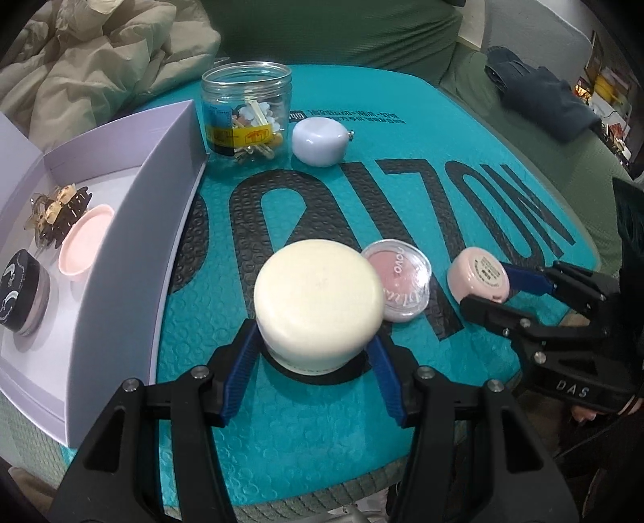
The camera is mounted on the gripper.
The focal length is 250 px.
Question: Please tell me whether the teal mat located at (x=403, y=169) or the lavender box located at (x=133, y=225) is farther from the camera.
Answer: the teal mat

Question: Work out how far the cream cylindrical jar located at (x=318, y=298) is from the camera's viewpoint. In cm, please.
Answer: roughly 9.1 centimeters

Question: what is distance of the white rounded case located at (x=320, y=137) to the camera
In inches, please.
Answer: roughly 7.1 inches

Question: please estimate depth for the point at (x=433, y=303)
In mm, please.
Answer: roughly 144 millimeters

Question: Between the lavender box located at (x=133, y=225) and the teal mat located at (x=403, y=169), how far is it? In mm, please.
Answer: roughly 228 millimeters

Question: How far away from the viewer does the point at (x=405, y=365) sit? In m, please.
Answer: roughly 0.079 meters

